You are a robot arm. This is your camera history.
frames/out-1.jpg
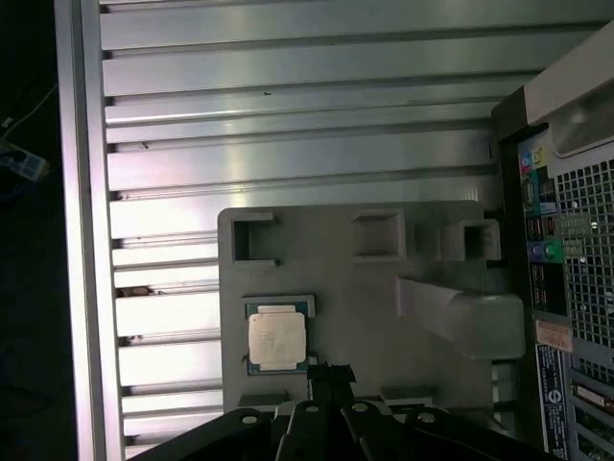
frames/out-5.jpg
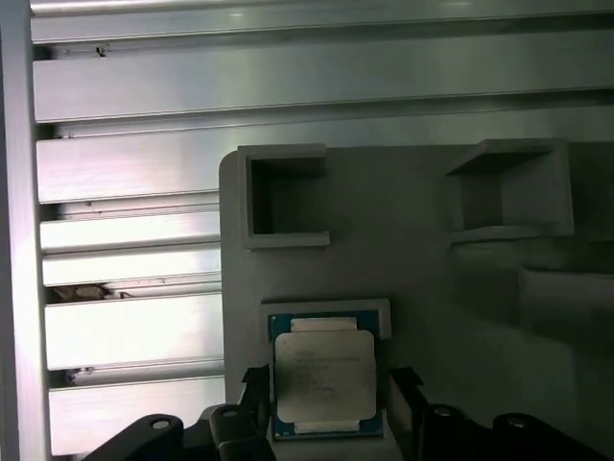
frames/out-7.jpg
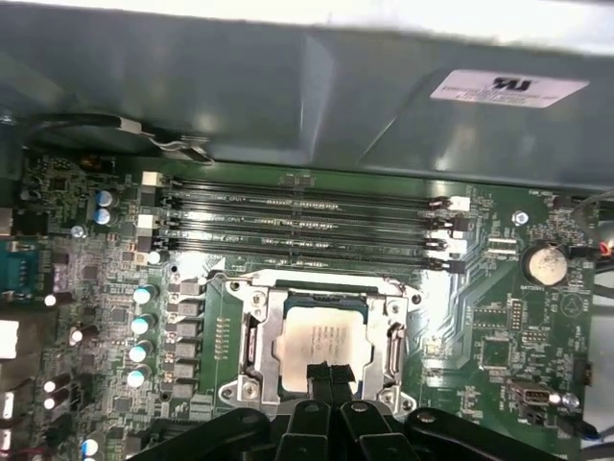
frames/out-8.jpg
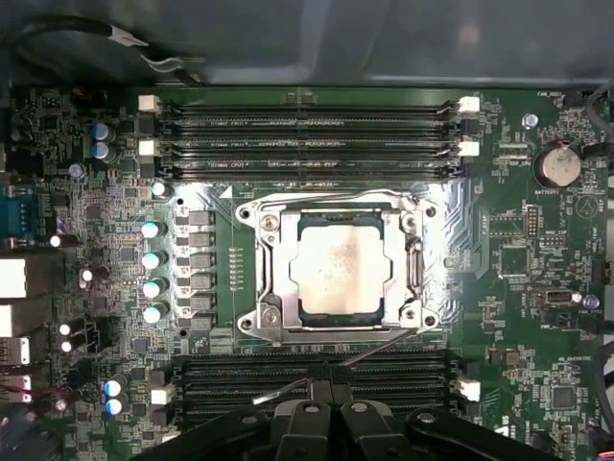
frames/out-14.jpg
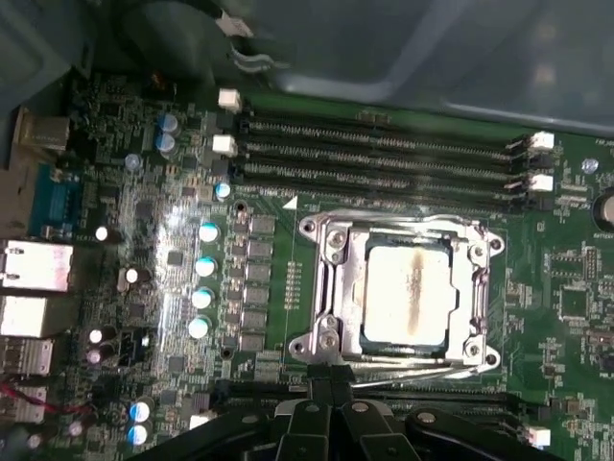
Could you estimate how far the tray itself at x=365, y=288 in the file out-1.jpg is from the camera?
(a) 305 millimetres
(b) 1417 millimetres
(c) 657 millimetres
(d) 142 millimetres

(a)

